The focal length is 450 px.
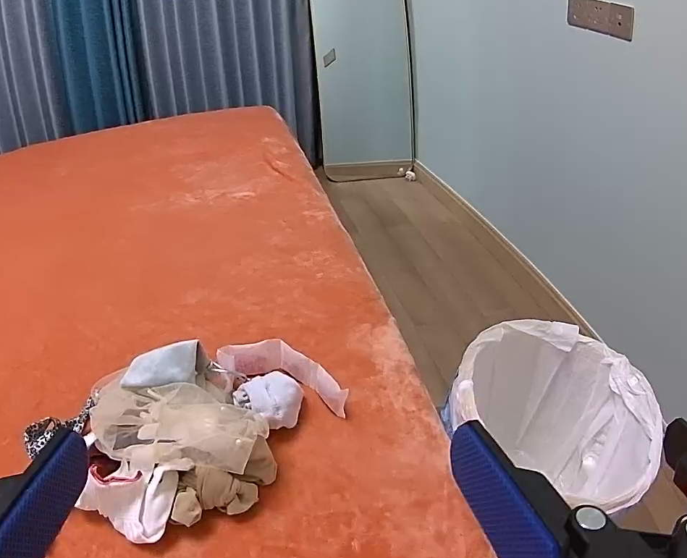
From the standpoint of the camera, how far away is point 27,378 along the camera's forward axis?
0.433 m

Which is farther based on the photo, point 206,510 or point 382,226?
point 382,226

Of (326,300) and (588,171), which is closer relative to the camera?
(326,300)

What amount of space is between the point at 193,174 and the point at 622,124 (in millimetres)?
1093

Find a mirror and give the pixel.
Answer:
[358, 44]

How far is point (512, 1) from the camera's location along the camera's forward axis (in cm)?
121.2

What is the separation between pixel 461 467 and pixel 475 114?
5.744ft

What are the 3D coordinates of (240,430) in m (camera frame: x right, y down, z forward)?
(-0.079, 0.120, 0.333)

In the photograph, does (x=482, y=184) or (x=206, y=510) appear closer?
(x=206, y=510)

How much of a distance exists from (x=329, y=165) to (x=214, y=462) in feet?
6.692

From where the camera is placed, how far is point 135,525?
287mm

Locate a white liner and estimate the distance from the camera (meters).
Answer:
[562, 406], 0.521 meters

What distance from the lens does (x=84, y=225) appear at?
0.769 m

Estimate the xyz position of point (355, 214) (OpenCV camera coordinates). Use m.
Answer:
(0.055, -0.272, 1.879)

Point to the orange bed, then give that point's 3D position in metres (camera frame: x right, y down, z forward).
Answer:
[47, 274], at (-0.491, -0.011, 0.627)

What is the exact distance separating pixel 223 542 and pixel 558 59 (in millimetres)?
1404

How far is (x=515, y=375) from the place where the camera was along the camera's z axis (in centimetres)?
52.5

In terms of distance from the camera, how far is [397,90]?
2.121 m

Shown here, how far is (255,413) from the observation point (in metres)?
0.362

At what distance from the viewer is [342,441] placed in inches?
15.63
